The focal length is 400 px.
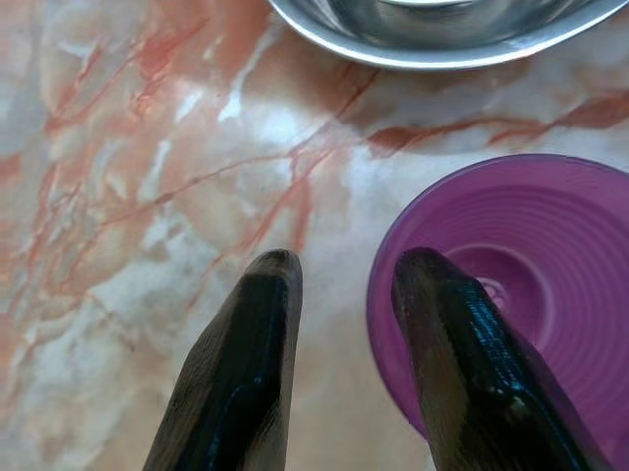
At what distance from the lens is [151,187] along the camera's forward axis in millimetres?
226

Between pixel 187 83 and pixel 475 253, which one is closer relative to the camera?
pixel 475 253

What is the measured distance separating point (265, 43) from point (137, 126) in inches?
3.60

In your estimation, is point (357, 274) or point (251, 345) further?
point (357, 274)

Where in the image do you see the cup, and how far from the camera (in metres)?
(531, 285), 0.167 metres

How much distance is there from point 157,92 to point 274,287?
0.674ft

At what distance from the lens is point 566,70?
17.1 centimetres

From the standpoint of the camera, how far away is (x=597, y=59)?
168 millimetres

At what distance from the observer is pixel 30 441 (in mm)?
227

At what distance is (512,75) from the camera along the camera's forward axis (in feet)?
0.58

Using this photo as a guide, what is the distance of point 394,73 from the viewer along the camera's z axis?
193 mm

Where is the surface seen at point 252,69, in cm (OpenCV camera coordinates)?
(-3.8, -9.2, 21.8)

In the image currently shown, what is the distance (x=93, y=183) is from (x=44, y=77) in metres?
0.10

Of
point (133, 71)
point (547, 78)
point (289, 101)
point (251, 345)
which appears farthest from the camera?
point (133, 71)

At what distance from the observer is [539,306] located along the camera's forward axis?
0.17 m

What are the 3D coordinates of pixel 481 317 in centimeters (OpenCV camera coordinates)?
(2.7, 1.4, 6.7)

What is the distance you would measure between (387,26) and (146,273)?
178 mm

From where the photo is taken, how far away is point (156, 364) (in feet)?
0.69
